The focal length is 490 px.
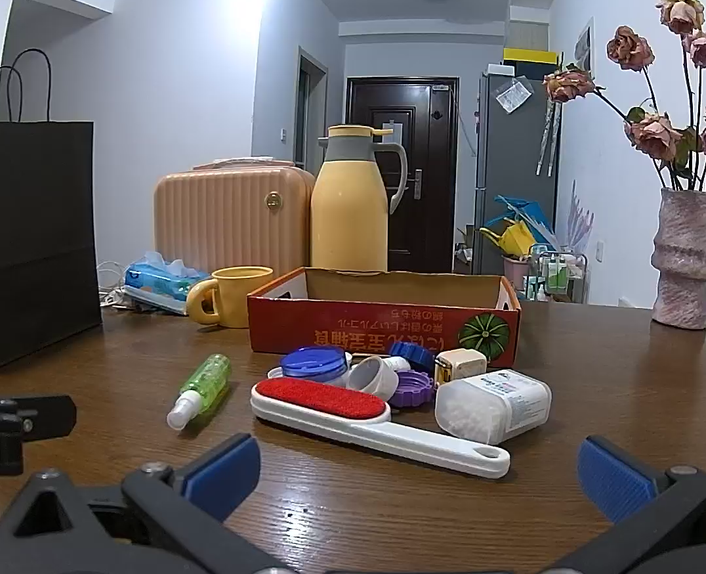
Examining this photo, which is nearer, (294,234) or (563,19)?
(294,234)

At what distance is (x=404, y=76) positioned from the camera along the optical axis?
4746 millimetres

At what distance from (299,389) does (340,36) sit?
5015 millimetres

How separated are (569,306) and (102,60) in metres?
3.779

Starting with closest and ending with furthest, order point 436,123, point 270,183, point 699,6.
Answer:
point 699,6
point 270,183
point 436,123

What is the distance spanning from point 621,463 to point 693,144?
29.98 inches

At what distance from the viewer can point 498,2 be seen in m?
3.683

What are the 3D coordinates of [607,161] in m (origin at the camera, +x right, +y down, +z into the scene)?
(1.091, -0.571, 1.886)

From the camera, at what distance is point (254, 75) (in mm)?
2925

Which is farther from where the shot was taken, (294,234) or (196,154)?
(196,154)

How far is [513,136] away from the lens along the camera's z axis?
121.56 inches

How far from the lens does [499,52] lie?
4431 millimetres

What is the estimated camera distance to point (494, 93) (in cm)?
305.6

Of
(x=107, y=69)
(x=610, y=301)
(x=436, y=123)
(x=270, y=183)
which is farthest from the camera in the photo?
(x=436, y=123)

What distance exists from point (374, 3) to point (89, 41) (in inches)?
100.32

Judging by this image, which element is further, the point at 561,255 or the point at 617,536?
the point at 561,255

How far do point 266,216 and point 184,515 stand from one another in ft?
2.612

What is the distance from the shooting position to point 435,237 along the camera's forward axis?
196.33 inches

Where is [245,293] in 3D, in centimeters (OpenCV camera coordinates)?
(-15.7, 0.9, 69.9)

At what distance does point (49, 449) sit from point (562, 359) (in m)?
0.577

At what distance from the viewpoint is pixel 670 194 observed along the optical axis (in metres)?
0.687

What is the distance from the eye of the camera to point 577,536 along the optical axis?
0.821ft

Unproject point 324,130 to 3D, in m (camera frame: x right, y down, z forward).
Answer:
(-0.297, -1.482, 4.484)
